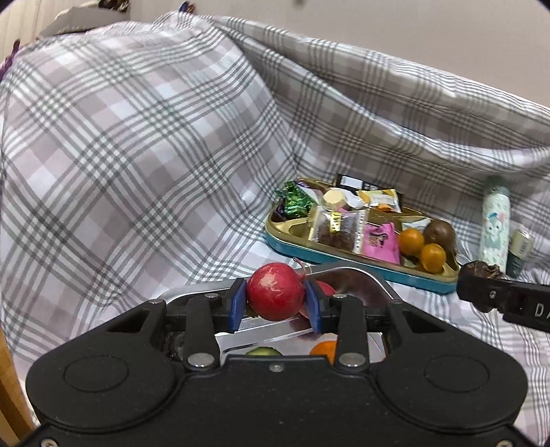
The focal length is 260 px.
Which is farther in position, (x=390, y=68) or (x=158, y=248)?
(x=390, y=68)

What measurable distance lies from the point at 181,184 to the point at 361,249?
23.4cm

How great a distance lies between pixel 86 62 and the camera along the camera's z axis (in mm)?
196

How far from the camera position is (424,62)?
0.347 meters

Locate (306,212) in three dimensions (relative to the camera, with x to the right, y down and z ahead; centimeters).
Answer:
(4.1, -1.8, 36.5)

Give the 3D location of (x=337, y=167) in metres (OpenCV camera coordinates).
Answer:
(0.115, -0.111, 0.484)

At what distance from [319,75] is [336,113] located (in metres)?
0.091

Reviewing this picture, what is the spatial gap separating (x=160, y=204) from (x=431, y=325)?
27.2 cm

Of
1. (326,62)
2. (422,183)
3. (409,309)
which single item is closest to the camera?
(409,309)

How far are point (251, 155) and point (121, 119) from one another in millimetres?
212

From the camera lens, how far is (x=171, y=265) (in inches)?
11.12

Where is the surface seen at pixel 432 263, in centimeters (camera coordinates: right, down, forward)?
(19.9, 4.9, 28.7)

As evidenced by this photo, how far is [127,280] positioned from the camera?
0.245m

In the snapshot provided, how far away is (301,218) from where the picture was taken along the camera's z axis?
354 mm

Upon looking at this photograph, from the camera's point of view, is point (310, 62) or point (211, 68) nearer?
point (211, 68)

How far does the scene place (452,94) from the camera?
0.320m

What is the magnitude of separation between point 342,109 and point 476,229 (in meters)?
0.370

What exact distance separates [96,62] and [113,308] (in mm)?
287

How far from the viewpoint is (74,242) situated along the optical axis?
19.0cm

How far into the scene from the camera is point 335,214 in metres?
0.331

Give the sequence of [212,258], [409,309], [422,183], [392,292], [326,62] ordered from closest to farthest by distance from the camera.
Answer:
[409,309] < [392,292] < [212,258] < [326,62] < [422,183]

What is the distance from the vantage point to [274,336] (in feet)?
0.767
